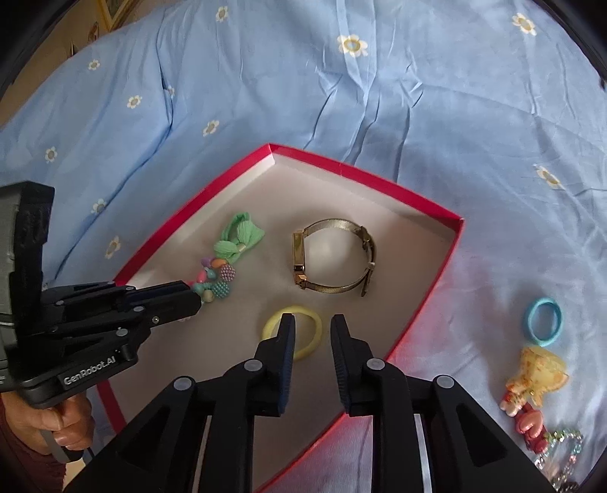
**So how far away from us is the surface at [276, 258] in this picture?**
7.1 inches

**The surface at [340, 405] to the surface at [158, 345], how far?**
5.9 inches

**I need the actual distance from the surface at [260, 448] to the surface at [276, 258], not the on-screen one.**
5.4 inches

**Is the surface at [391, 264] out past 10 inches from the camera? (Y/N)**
N

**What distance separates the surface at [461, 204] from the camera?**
6.6 inches

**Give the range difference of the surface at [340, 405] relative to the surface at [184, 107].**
-13.8 inches

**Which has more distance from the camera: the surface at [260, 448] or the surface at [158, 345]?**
the surface at [158, 345]

